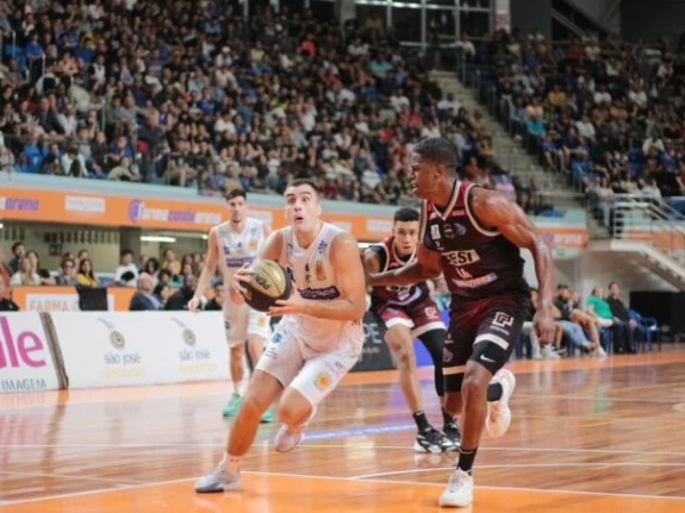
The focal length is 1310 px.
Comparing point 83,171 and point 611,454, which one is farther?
point 83,171

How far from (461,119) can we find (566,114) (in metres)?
4.09

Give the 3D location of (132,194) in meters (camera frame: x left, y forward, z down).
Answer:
(3.83, 23.98, -1.13)

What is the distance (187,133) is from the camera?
1029 inches

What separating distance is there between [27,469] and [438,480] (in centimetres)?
288

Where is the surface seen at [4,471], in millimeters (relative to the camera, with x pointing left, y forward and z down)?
(2325, 9022, 1482)

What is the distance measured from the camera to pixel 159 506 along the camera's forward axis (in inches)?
292

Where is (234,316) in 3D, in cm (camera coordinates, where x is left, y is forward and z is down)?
(111, 1343, 61)

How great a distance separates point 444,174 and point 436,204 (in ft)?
0.66

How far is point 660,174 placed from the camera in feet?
119

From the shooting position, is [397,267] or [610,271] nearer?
[397,267]

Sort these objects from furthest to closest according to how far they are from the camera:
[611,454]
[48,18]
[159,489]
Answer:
1. [48,18]
2. [611,454]
3. [159,489]

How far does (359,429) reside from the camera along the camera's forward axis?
475 inches

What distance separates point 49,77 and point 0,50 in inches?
43.0

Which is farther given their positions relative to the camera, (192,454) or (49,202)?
(49,202)

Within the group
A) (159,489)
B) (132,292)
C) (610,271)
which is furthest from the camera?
(610,271)

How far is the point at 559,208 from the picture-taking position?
33179 mm

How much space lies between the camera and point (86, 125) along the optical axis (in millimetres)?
23560

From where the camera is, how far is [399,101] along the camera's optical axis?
34.8 metres

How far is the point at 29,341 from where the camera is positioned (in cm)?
1705

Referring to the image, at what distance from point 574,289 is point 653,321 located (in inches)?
144

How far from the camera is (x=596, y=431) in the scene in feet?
38.3

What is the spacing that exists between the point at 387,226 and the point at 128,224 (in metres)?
6.97
